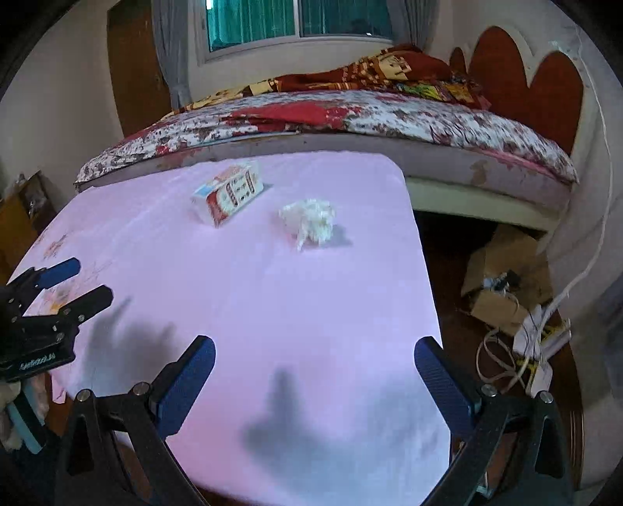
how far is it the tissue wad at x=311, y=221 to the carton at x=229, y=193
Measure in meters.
0.149
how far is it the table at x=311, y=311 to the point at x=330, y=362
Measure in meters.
0.049
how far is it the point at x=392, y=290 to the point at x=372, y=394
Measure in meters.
0.097
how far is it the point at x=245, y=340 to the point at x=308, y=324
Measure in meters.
0.054
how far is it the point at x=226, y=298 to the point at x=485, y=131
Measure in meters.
0.682
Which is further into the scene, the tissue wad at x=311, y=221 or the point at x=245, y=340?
tissue wad at x=311, y=221
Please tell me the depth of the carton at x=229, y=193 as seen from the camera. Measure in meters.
0.303
